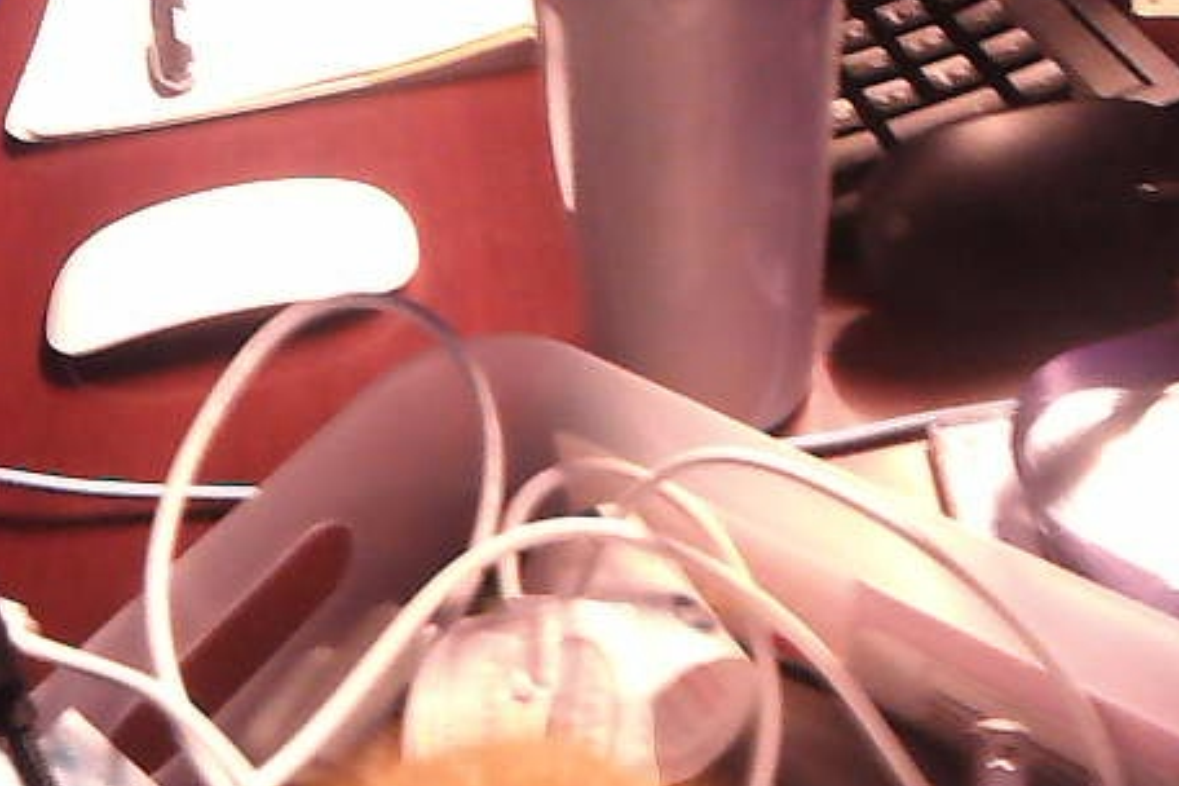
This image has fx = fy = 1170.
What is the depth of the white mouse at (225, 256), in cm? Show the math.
True size ≈ 11.4 cm
Edge pixels: (53, 293), (410, 218)
Size in pixels = √((410 − 53)² + (293 − 218)²) = 365 px
Distance from the camera = focal length × true size / size in pixels = 1170 × 11.4 / 365 = 36.5 cm
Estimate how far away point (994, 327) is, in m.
0.334
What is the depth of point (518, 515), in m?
0.224
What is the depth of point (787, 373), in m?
0.310
